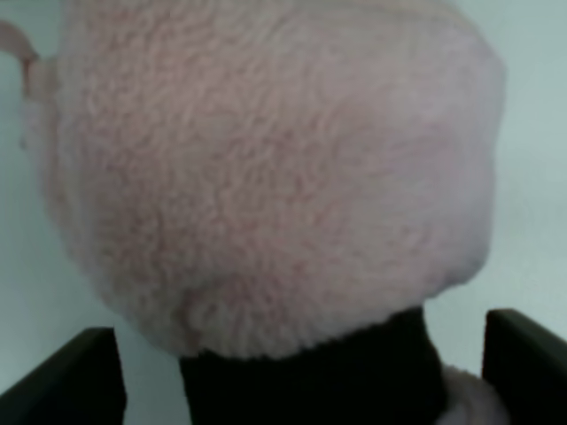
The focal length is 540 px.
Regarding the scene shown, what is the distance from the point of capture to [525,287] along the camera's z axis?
125 millimetres

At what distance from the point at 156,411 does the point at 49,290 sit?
3.7 cm

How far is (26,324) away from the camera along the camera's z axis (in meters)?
0.123

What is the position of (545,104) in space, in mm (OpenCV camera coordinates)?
(59, -25, 124)

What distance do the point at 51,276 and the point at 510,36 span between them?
0.119 metres

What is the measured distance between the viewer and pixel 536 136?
0.125m

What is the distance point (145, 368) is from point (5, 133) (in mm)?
63

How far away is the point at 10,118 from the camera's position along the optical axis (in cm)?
12.5

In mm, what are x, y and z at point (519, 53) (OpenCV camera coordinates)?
(53, -37, 125)

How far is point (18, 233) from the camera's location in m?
0.123

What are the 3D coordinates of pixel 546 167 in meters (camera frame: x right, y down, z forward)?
(0.059, -0.011, 0.125)

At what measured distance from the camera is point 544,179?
4.90 inches

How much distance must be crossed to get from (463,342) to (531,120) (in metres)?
0.053

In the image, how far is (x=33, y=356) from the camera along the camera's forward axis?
124mm

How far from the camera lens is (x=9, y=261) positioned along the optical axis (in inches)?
4.82

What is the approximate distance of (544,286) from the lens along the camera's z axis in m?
0.125
